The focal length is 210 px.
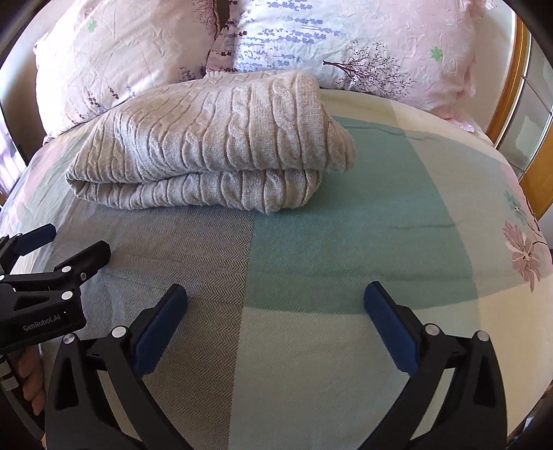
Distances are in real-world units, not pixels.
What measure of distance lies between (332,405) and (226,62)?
44.1cm

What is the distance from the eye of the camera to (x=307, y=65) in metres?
0.247

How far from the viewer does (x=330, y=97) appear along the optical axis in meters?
0.257

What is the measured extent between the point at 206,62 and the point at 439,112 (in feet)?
1.330

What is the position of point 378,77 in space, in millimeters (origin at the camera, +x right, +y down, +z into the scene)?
(155, -223, 228)

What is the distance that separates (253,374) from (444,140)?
1.165 feet

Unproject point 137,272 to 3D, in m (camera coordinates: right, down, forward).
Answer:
(-0.113, 0.037, 0.147)

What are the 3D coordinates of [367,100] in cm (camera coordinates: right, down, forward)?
(13.8, -18.7, 25.0)

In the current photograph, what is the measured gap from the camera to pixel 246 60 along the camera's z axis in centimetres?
25.8

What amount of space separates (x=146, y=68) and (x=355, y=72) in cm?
33.2

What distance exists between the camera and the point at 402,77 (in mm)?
209

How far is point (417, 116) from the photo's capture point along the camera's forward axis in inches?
9.30

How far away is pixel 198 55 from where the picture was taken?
9.46 inches

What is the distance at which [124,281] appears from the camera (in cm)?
14.4

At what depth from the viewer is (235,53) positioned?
254 millimetres

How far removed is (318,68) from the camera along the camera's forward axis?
246 millimetres

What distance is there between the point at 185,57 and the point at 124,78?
0.123 meters
